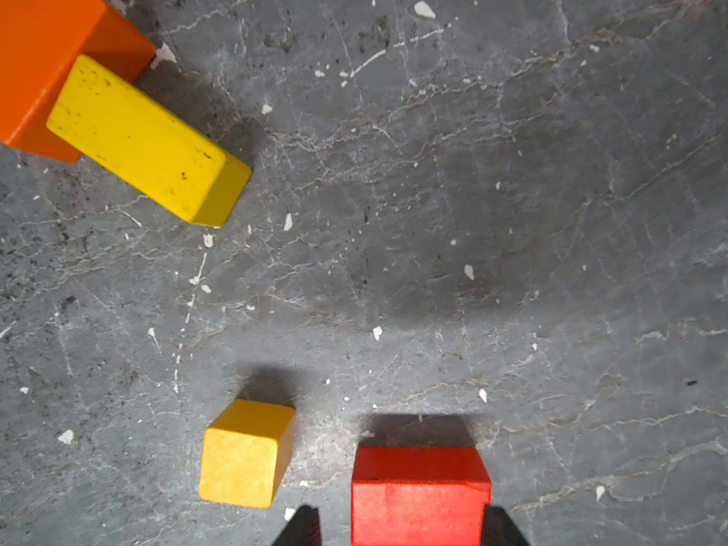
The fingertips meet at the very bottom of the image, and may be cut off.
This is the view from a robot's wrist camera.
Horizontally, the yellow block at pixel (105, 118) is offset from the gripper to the left.
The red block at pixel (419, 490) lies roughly 6.6 centimeters from the fingertips.
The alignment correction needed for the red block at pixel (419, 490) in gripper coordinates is 0.3 centimeters right and 4.7 centimeters down.
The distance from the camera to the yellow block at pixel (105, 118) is 13.2 centimeters.
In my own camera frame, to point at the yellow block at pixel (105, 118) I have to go up.
